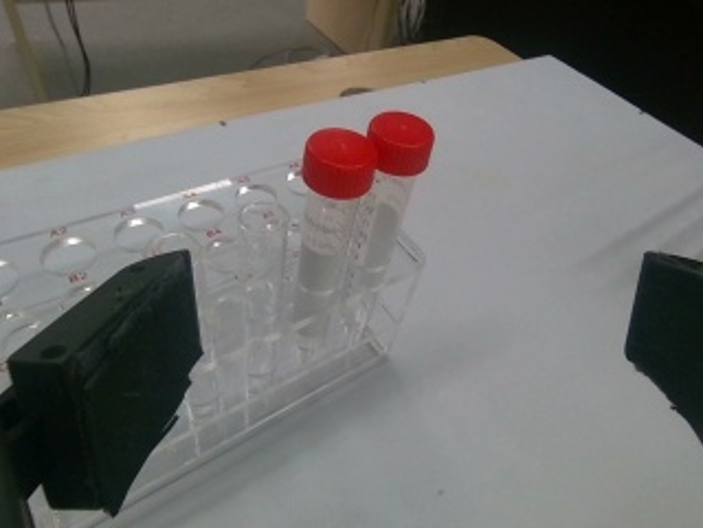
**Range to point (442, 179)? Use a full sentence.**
Along the camera's viewing axis, point (442, 179) is 35.0 cm out.

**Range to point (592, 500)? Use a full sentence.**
Along the camera's viewing axis, point (592, 500) is 20.6 cm out.

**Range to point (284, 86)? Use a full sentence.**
Along the camera's viewing axis, point (284, 86) is 44.6 cm out.

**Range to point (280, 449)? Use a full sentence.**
Along the camera's viewing axis, point (280, 449) is 20.2 cm out.

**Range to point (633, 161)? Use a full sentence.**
Along the camera's viewing axis, point (633, 161) is 40.9 cm out.

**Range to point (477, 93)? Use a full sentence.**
Along the camera's viewing axis, point (477, 93) is 45.1 cm out.

